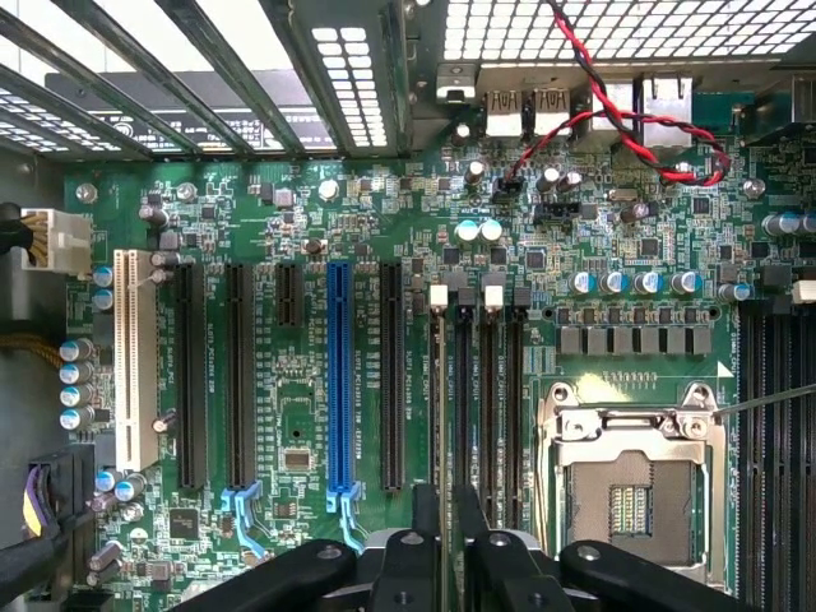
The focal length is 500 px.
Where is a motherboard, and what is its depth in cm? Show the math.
Location: (313, 338)
Endpoints: (67, 382), (760, 361)
Size in the image = √((760 − 67)² + (382 − 361)²) = 693 px
Actual size ≈ 27.8 cm
Distance from the camera = focal length × actual size ÷ size in the image = 500 × 27.8 ÷ 693 = 20.1 cm
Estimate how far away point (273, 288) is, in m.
0.21
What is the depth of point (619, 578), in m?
0.10
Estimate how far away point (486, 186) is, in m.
0.20
